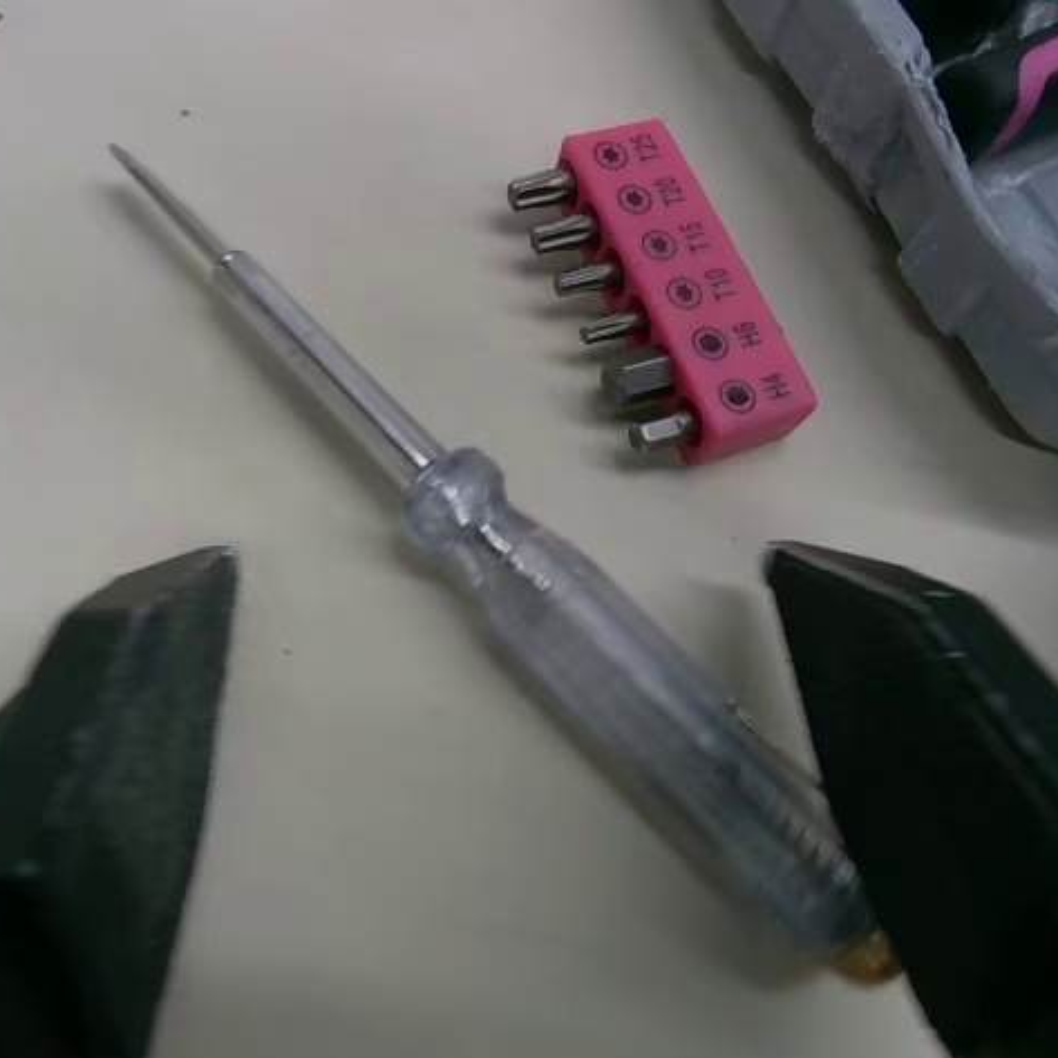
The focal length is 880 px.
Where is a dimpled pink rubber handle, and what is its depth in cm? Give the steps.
Pixel: (743, 381)
Edge pixels: (632, 308), (739, 257)
Apparent size = √((739 − 632)² + (308 − 257)²) = 119 px
Actual size ≈ 1.5 cm
Distance = focal length × actual size ÷ apparent size = 880 × 1.5 ÷ 119 = 11.1 cm
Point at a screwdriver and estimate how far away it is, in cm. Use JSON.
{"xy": [743, 815], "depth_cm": 9.1}
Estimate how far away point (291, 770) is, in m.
0.096
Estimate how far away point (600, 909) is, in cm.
9.3
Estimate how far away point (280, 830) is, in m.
0.094
